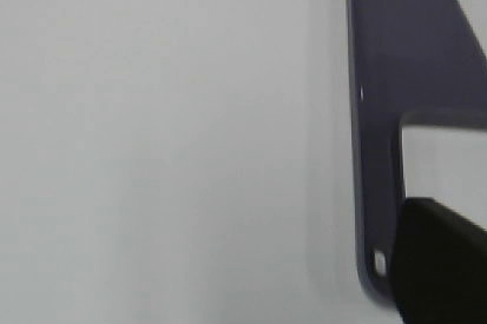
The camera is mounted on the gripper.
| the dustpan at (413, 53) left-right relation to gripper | Right |
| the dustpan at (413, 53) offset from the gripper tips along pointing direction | 336 millimetres |
